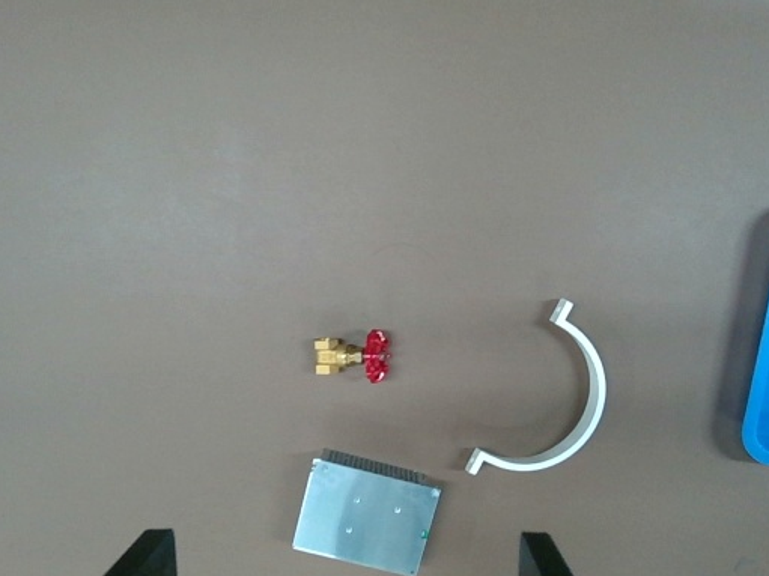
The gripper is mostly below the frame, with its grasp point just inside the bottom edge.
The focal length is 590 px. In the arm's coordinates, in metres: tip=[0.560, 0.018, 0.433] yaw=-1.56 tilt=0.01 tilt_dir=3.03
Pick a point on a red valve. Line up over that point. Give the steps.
Red valve: pixel (376, 355)
Where the gripper would land: (374, 369)
Offset right in the picture ≈ 0.003 m
Offset up in the picture ≈ 0.013 m
Picture right, in the arm's axes = (cos(yaw), sin(yaw)) = (cos(-1.56), sin(-1.56)) = (0.011, -1.000)
Picture up, in the arm's axes = (-sin(yaw), cos(yaw)) = (1.000, 0.011)
Move = offset right × picture right + offset up × picture up = 0.003 × (0.011, -1.000) + 0.013 × (1.000, 0.011) = (0.013, -0.003) m
Goal = tip + move = (0.560, 0.018) + (0.013, -0.003) = (0.573, 0.015) m
Distance to move = √(0.013² + (-0.003)²) = 0.013 m
Already lined up (within 0.02 m)? 0.013 < 0.02, so yes
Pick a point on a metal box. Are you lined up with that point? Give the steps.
Metal box: pixel (367, 510)
Where the gripper would land: (374, 369)
Offset right in the picture ≈ -0.010 m
Offset up in the picture ≈ -0.144 m
Picture right, in the arm's axes = (cos(yaw), sin(yaw)) = (cos(-1.56), sin(-1.56)) = (0.011, -1.000)
Picture up, in the arm's axes = (-sin(yaw), cos(yaw)) = (1.000, 0.011)
Move = offset right × picture right + offset up × picture up = -0.010 × (0.011, -1.000) + (-0.144) × (1.000, 0.011) = (-0.144, 0.008) m
Goal = tip + move = (0.560, 0.018) + (-0.144, 0.008) = (0.416, 0.026) m
Distance to move = √((-0.144)² + 0.008²) = 0.144 m
Lined up (within 0.02 m)? 0.144 ≥ 0.02, so no
